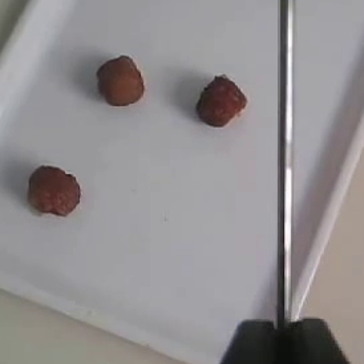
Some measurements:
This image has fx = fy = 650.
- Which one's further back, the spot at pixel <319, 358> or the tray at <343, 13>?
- the tray at <343, 13>
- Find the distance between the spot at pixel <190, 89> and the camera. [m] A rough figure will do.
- roughly 0.35 m
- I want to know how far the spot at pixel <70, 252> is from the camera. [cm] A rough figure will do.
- roughly 34 cm
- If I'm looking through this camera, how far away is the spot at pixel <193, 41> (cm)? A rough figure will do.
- roughly 36 cm
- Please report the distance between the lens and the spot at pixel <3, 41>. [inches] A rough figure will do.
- roughly 15 in
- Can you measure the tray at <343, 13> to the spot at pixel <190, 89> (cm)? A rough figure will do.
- roughly 10 cm
